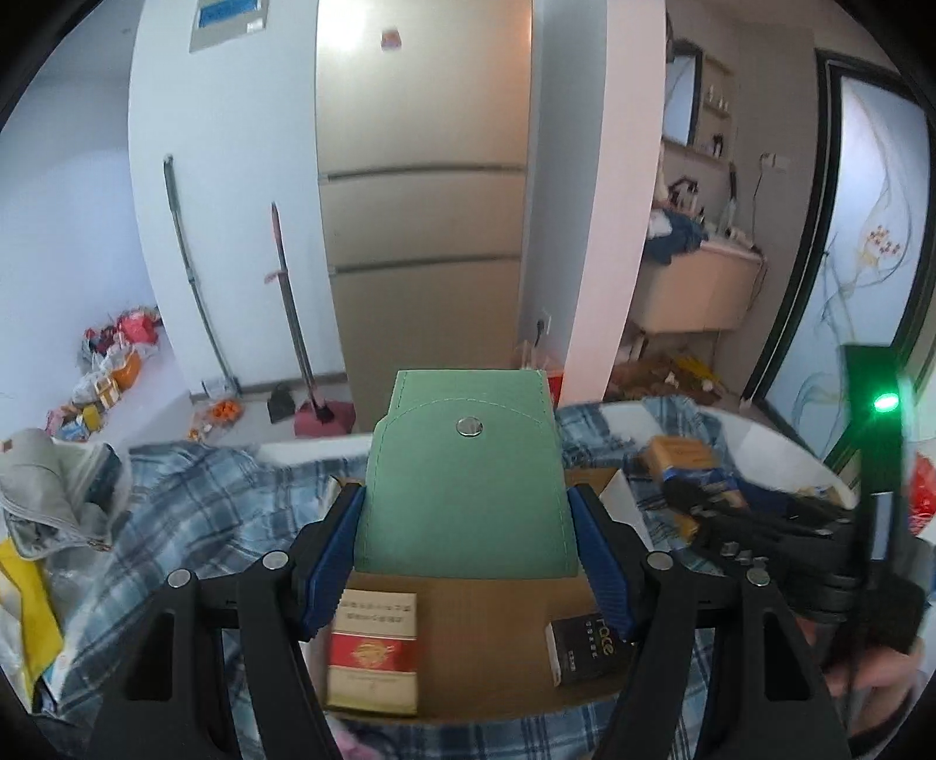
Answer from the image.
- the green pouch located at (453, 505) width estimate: 6.7 cm
